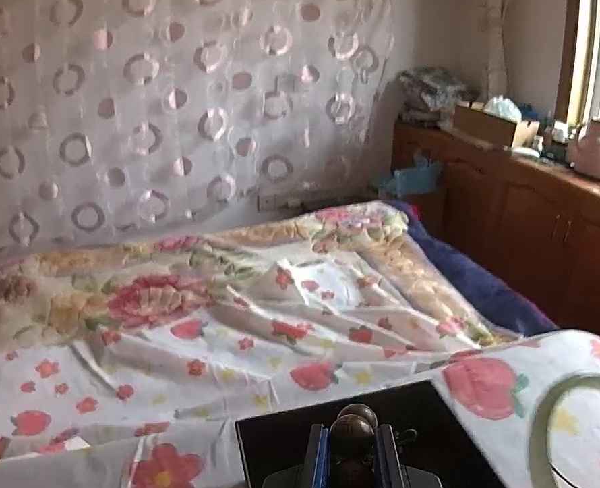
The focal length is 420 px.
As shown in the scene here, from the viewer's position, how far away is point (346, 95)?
198.0 cm

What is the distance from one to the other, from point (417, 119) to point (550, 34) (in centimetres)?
84.4

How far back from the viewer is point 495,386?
1.029 feet

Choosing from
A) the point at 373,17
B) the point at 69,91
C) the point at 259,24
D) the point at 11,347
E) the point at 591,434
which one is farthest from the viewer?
the point at 373,17

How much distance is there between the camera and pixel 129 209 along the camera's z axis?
72.28 inches

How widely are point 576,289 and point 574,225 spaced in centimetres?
23.1

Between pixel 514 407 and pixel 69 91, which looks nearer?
pixel 514 407

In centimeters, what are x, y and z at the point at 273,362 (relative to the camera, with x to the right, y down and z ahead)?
(-5.1, 21.2, 73.3)

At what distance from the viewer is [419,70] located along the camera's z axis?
81.55 inches

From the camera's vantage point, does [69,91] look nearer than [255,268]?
No

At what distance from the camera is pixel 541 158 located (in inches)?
59.59

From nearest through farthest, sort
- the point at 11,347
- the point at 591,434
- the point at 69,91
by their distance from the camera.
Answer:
the point at 591,434 → the point at 11,347 → the point at 69,91

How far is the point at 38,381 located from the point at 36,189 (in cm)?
129.0

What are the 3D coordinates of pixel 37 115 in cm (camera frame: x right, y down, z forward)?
(-114.7, -62.4, 149.5)

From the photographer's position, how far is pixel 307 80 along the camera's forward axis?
1892 millimetres

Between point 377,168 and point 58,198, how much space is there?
5.272 feet

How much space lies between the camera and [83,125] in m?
1.605

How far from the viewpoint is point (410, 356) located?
62.8 centimetres

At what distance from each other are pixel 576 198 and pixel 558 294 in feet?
1.214

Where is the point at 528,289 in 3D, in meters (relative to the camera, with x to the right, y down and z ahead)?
(0.889, 0.146, 1.441)

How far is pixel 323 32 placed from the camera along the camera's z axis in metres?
1.812

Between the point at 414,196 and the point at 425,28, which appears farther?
the point at 425,28

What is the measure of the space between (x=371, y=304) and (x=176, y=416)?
490 mm
